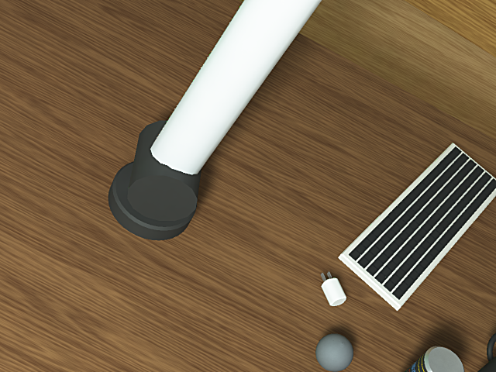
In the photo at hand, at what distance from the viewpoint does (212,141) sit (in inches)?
51.53

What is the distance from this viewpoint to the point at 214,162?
1.59 m

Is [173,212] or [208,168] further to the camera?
[208,168]

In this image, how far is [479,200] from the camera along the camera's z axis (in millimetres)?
1758

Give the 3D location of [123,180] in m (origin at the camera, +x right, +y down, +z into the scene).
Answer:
(-0.192, -0.008, 1.442)

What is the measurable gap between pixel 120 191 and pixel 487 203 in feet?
2.40

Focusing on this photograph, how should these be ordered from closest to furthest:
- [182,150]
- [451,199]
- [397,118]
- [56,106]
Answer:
[182,150]
[56,106]
[451,199]
[397,118]

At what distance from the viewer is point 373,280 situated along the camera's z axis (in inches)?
60.55

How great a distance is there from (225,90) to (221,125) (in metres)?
0.07

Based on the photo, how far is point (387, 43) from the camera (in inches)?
129.58

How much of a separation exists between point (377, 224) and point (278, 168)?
198mm

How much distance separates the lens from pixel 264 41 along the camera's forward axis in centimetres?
116.0

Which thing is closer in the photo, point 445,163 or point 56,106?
point 56,106

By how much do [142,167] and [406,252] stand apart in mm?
510

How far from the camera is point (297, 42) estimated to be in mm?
1875

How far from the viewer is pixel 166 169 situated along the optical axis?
1344 millimetres

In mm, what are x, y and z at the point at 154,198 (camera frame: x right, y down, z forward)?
(-138, 19, 1375)
